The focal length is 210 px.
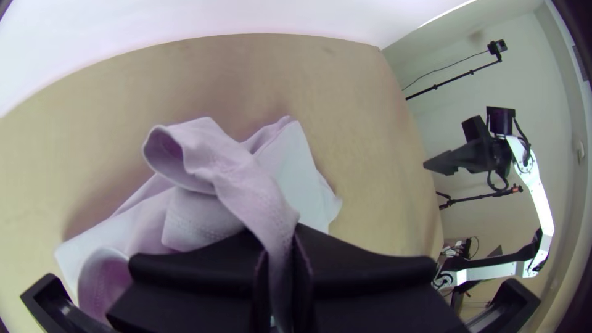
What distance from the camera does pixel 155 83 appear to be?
0.702ft

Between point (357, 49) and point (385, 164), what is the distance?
31.9 centimetres

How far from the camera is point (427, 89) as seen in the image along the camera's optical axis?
122.3 cm

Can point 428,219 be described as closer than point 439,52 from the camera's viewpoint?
Yes

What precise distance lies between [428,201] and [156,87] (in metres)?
0.735

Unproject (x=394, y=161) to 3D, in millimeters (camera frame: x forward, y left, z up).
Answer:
(462, -270, 19)

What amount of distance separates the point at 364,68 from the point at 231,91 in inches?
14.87

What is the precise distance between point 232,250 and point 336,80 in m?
0.412

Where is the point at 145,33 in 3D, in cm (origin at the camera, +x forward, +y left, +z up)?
(19.3, 18.0, 17.8)

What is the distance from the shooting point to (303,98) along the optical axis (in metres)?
0.336

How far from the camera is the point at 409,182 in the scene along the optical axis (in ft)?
1.612

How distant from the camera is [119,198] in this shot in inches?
6.92

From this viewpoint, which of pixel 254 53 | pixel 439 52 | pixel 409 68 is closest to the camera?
pixel 254 53

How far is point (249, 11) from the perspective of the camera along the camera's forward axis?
260mm

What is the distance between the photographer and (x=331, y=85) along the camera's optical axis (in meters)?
0.383

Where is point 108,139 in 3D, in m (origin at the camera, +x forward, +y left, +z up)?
(0.176, 0.192, 0.033)

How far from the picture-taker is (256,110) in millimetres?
285

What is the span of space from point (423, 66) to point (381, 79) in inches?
49.00

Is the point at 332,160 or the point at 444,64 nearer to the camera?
the point at 332,160

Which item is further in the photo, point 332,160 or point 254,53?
point 332,160

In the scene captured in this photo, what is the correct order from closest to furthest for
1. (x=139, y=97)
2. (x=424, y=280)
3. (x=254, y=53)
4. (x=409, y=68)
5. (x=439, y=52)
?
1. (x=424, y=280)
2. (x=139, y=97)
3. (x=254, y=53)
4. (x=439, y=52)
5. (x=409, y=68)

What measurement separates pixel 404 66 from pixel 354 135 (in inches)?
59.95

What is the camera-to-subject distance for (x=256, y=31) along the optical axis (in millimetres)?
315
